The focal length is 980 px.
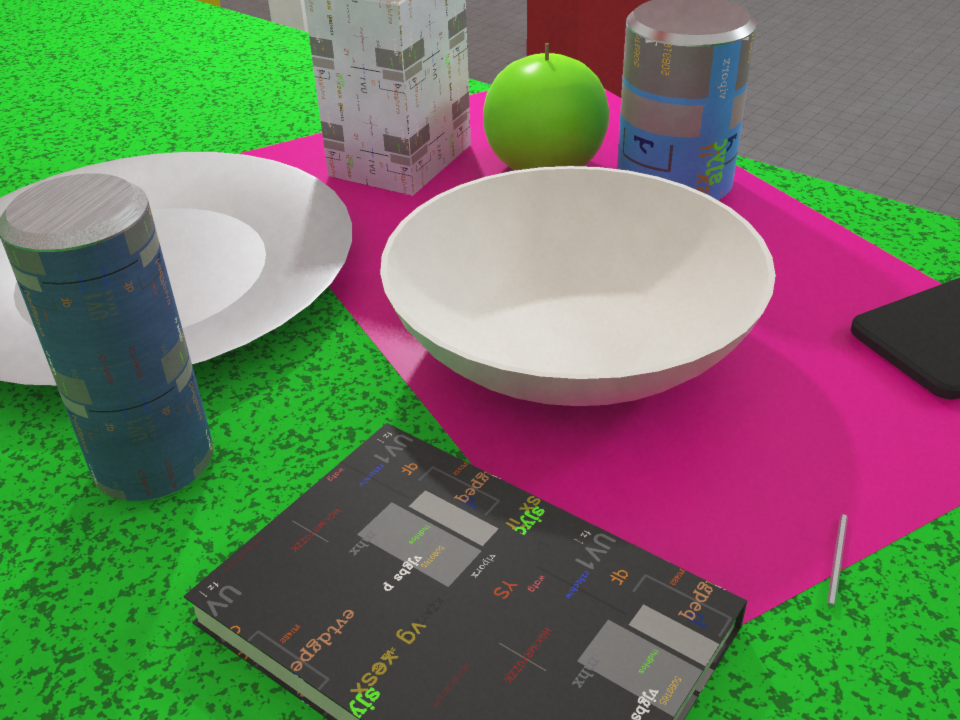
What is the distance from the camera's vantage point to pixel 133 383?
38.2 centimetres

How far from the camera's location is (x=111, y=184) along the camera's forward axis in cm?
36.8

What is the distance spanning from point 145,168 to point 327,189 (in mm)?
131

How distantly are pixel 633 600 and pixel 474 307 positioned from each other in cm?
20.8

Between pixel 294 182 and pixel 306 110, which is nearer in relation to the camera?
pixel 294 182

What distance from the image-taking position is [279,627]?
0.350 metres

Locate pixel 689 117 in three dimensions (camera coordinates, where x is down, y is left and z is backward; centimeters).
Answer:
(-14.0, -12.1, -56.5)

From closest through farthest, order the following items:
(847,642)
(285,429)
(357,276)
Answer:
(847,642) < (285,429) < (357,276)

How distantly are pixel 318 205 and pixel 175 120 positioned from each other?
0.210 meters

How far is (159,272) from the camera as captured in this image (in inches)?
14.76

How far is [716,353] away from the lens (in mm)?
416

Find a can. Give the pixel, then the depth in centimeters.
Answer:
[685,91], 55.5 centimeters

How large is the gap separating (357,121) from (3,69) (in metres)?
0.397

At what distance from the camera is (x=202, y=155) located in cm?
64.7

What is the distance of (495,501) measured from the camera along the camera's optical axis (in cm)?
39.6

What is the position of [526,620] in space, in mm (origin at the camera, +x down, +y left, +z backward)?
(93, -17, -349)

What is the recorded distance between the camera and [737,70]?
21.88 inches

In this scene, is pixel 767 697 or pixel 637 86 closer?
pixel 767 697
